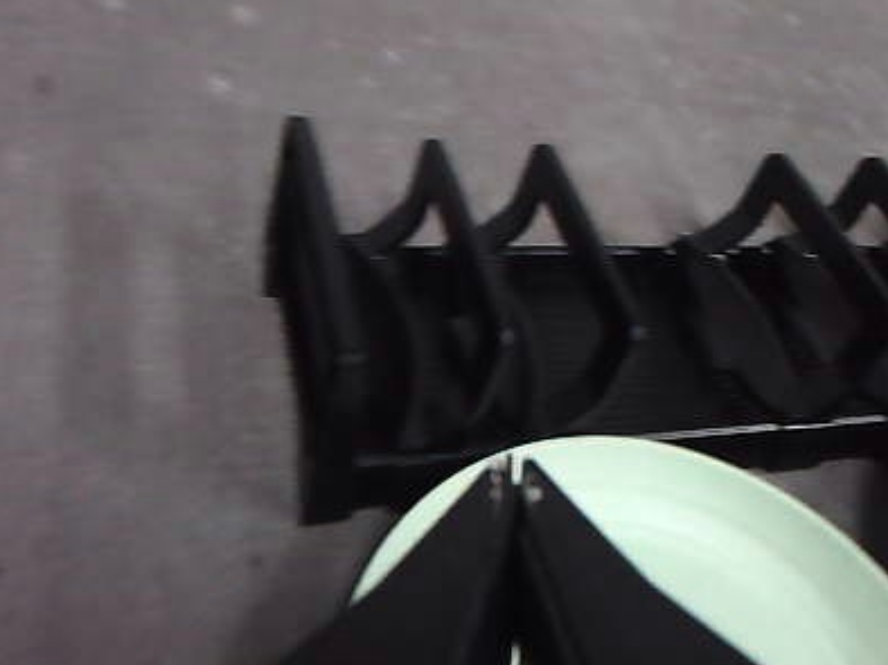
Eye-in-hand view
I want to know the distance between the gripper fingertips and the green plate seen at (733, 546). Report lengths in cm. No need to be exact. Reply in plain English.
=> My estimate: 25 cm.
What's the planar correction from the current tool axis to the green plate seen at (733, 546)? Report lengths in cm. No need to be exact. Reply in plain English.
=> Move 8 cm to the right and 14 cm down.
